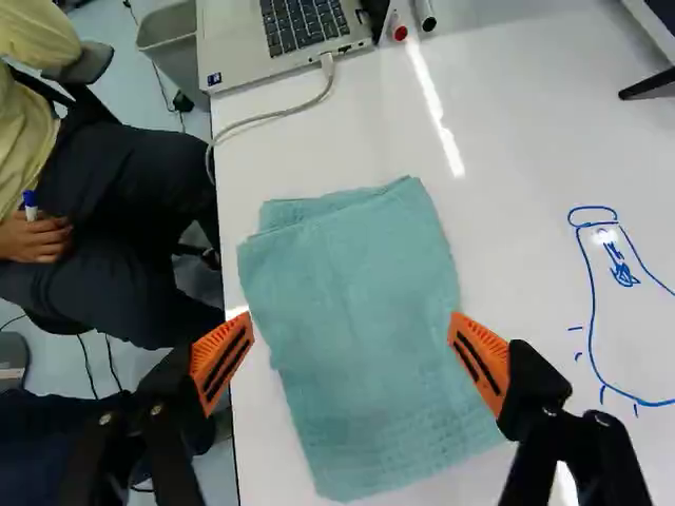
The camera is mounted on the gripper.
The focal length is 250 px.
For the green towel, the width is 16.7 cm.
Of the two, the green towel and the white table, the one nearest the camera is the green towel.
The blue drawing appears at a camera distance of 20.4 cm.
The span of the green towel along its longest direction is 24.5 cm.
